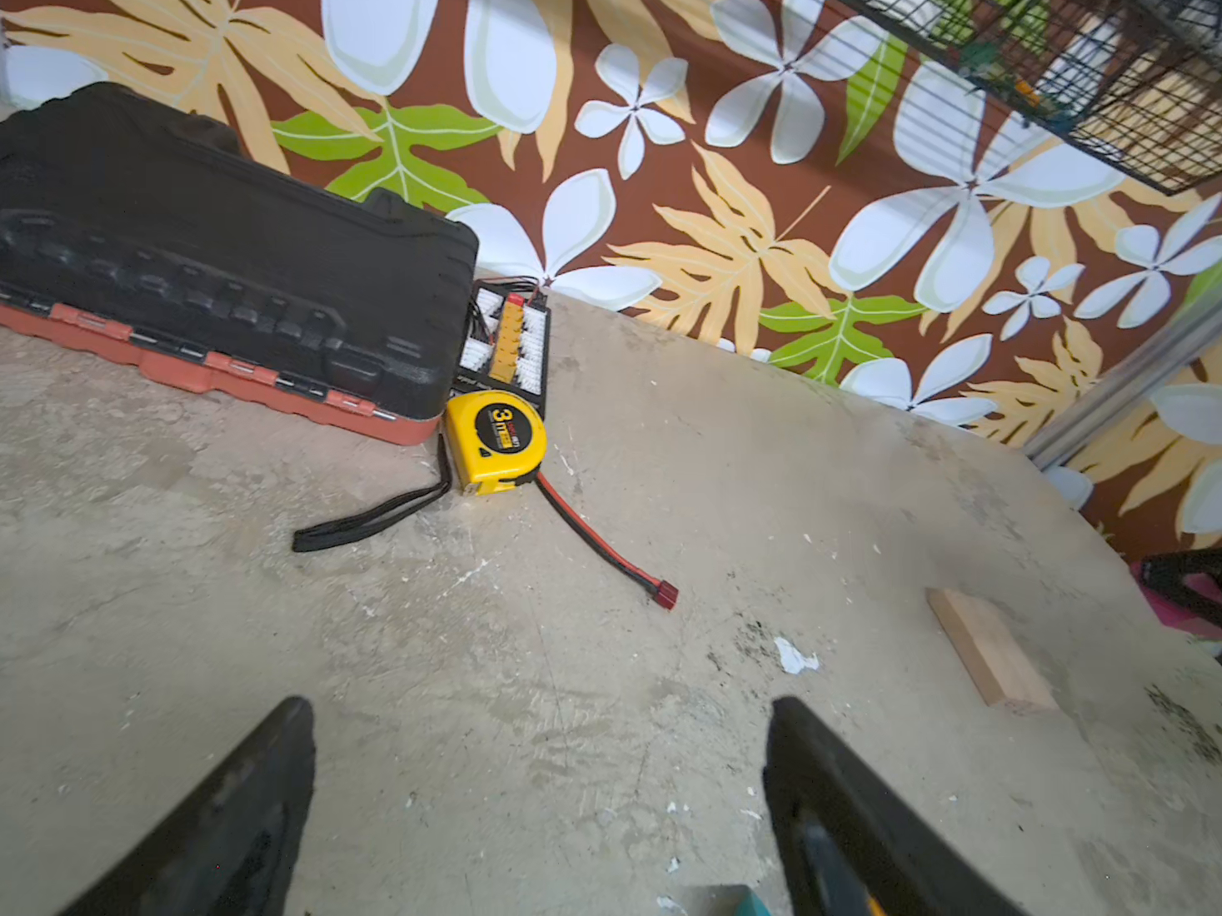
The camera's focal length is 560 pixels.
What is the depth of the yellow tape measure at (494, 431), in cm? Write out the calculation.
True span ≈ 5.9 cm
Edges: (487, 390), (506, 490)
Apparent span = sqrt((506 - 487)^2 + (490 - 390)^2) = 102 px
Depth = focal length * true span / apparent span = 560 * 5.9 / 102 = 32.4 cm
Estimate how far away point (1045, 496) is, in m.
0.658
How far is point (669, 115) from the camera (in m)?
0.487
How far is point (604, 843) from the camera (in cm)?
22.5
